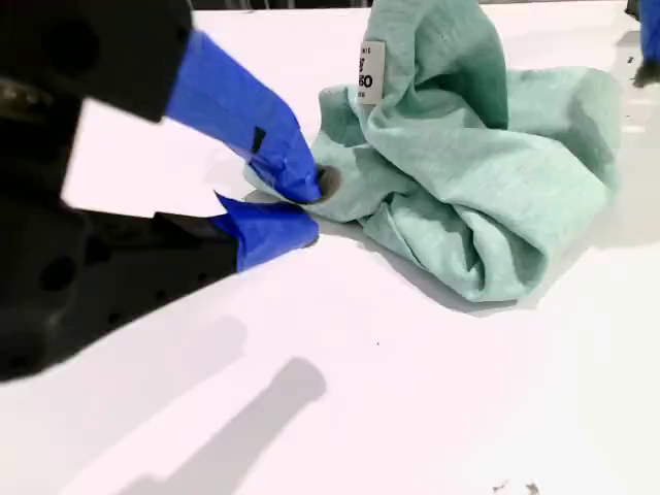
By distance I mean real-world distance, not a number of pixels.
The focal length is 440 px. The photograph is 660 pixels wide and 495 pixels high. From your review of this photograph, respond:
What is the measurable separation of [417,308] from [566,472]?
0.223 feet

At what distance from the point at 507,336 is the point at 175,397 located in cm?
11.1

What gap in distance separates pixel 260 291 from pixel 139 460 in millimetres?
73

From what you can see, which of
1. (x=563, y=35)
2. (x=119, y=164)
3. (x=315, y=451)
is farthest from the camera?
(x=563, y=35)

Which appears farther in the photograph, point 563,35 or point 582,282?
point 563,35

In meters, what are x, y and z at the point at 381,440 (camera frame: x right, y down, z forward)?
(0.008, 0.062, 0.125)

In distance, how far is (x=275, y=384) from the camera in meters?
0.145

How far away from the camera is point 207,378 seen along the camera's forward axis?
15.0 centimetres

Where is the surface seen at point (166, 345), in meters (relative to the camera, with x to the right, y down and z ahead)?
(-0.068, 0.043, 0.165)

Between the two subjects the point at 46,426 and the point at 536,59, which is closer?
the point at 46,426

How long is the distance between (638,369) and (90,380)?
0.176m

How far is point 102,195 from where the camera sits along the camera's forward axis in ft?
0.886

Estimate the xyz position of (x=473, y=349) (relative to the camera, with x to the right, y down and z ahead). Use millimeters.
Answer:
(39, 40, 146)

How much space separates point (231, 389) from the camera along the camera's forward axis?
145 millimetres

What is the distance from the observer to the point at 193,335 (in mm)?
167

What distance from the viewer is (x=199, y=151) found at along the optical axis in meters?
0.306

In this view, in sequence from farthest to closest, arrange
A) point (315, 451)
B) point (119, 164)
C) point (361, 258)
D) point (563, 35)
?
point (563, 35) > point (119, 164) > point (361, 258) > point (315, 451)

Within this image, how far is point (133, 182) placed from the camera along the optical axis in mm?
279

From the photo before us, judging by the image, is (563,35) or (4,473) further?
(563,35)

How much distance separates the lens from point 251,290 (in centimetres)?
18.3

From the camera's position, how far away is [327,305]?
0.559 ft

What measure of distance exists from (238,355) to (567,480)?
105 millimetres

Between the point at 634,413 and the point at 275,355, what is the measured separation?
0.108m
